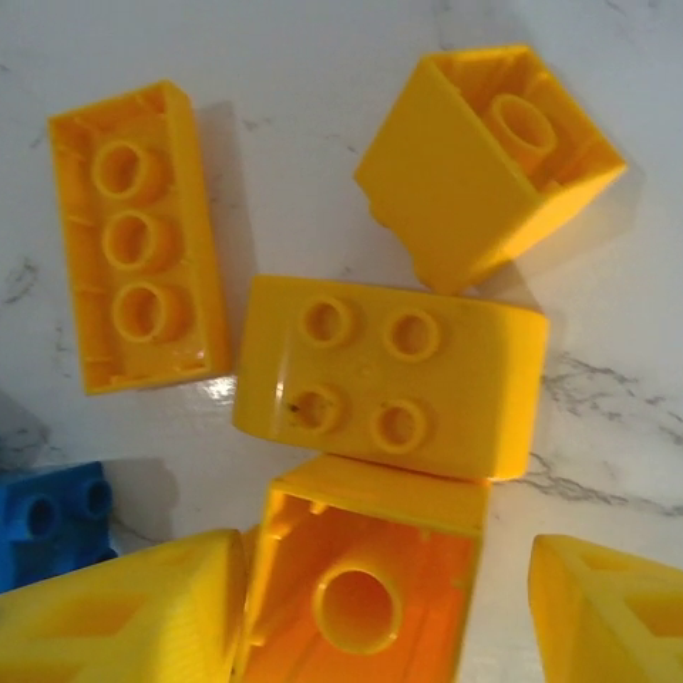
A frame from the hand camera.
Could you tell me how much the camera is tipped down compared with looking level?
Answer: ~73°
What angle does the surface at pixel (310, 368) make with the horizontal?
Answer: ~8°
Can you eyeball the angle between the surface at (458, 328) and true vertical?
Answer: ~76°
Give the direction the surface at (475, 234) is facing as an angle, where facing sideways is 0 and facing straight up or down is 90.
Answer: ~52°
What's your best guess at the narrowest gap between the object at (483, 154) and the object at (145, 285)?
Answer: ~1.4 inches
